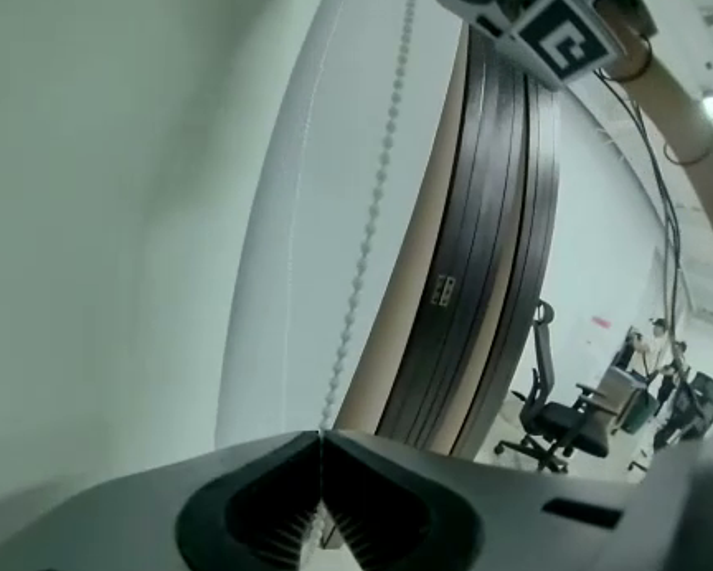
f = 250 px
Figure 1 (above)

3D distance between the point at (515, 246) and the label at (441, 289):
31.6 centimetres
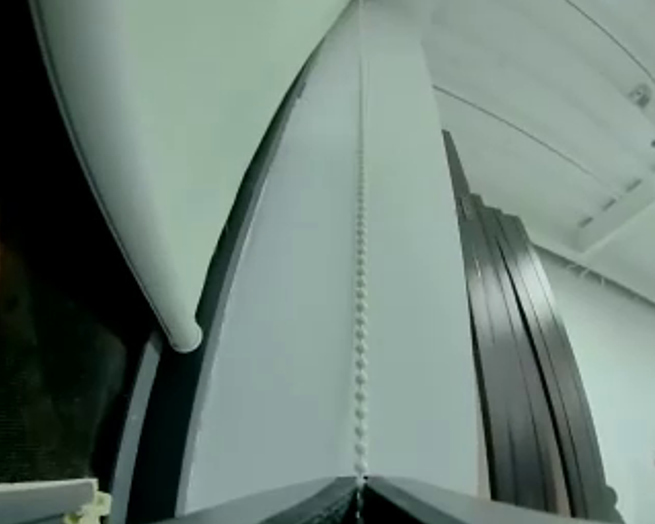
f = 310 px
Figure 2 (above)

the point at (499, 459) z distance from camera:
28.4 centimetres
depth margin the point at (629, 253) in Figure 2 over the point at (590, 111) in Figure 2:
71.9 centimetres
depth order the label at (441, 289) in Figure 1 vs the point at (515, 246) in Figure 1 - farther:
the point at (515, 246) in Figure 1
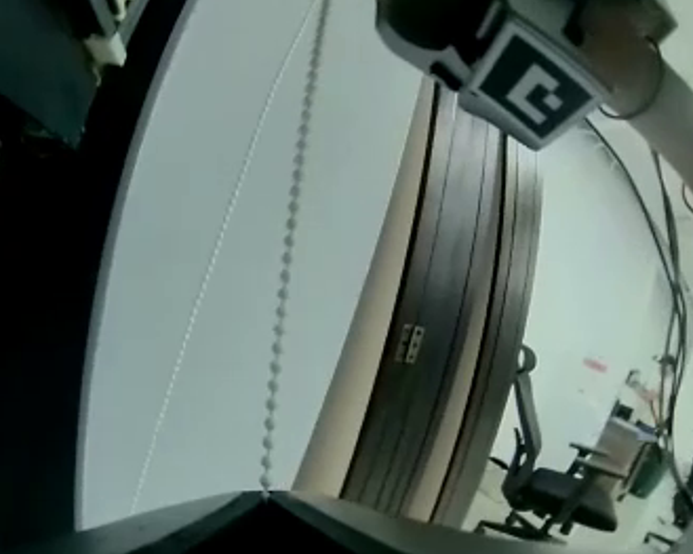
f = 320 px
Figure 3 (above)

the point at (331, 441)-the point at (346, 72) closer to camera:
the point at (346, 72)
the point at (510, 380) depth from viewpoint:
74.4 centimetres
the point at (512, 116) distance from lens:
16.9 centimetres
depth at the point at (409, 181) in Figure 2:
40.5 centimetres
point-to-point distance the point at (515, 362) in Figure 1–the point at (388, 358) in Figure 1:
53.1 centimetres
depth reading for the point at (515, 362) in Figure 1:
71.3 centimetres
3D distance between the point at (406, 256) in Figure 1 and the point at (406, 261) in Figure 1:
0.8 centimetres
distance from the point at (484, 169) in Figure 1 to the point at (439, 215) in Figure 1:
12.9 centimetres
